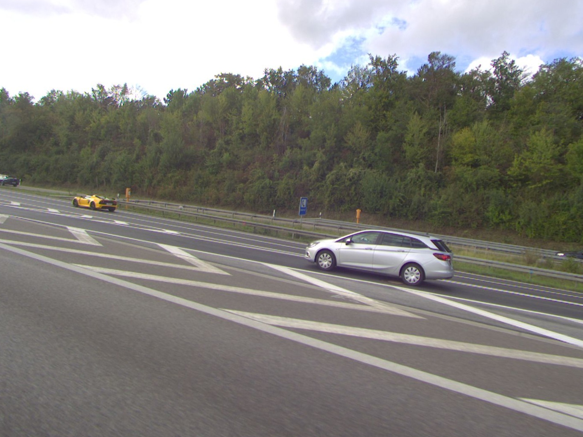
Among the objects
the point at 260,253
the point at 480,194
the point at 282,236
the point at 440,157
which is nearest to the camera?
the point at 260,253

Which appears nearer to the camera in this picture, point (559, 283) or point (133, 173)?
point (559, 283)

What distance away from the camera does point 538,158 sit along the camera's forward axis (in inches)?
1783

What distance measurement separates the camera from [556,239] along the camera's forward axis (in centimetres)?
3688

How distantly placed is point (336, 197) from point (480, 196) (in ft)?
48.5

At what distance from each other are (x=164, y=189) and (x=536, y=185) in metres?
44.0

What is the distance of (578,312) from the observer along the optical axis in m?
10.8

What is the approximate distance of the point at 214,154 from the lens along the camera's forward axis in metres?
57.1

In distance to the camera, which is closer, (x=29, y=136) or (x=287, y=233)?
(x=287, y=233)

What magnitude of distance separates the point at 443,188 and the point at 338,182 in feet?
37.0

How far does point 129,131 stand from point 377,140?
146 ft

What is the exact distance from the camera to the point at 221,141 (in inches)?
2293

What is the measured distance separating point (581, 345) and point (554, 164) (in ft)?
137

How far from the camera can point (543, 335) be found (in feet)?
24.7

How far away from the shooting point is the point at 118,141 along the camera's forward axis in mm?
66866

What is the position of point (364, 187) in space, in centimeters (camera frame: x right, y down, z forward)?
(796, -328, 4571)

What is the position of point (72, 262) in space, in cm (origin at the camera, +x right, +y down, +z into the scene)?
(-452, 88, 880)

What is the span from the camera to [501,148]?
44.0m

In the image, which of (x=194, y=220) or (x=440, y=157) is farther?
(x=440, y=157)

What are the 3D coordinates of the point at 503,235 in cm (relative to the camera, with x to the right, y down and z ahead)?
(1971, 154, 3841)

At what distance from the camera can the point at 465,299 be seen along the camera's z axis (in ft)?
34.6

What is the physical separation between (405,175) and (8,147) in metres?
71.4

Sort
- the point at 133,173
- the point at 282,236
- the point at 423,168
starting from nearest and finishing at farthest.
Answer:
the point at 282,236 → the point at 423,168 → the point at 133,173
